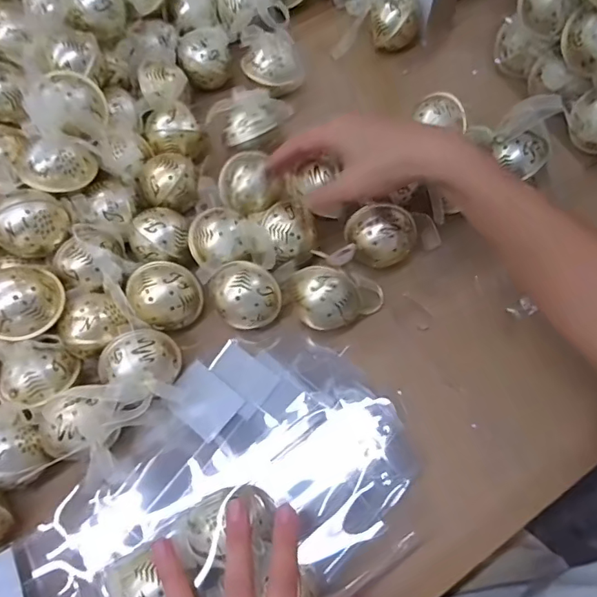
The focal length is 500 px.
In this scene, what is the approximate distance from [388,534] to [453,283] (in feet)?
0.703

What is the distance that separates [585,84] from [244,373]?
404 millimetres

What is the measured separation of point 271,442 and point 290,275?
13.8 cm

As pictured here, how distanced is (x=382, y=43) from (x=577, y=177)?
0.246 m

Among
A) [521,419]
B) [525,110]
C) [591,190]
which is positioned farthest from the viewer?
[591,190]

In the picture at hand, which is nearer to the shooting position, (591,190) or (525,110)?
(525,110)

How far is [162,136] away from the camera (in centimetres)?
48.1

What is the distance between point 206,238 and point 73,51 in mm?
212

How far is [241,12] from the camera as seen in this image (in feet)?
1.780

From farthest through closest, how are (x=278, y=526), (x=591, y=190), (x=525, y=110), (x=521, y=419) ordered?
(x=591, y=190) > (x=525, y=110) > (x=521, y=419) > (x=278, y=526)

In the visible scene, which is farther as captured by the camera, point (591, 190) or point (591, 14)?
point (591, 190)

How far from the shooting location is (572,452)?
36.6 centimetres

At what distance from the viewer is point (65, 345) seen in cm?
41.0

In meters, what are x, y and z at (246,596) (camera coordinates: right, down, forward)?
(-0.031, 0.180, 0.297)

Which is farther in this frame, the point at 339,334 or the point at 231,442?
the point at 339,334

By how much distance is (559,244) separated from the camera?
1.077 ft

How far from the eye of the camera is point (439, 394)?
1.359 ft

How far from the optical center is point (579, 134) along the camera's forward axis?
1.536 feet

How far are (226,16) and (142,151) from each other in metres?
0.187

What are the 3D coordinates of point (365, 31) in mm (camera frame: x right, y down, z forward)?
(73, -286, 548)

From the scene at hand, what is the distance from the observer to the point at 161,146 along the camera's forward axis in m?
0.485

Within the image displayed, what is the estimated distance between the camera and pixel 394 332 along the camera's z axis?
0.436 m

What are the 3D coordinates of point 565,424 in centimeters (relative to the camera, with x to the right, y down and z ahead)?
(20.4, 9.6, 36.9)
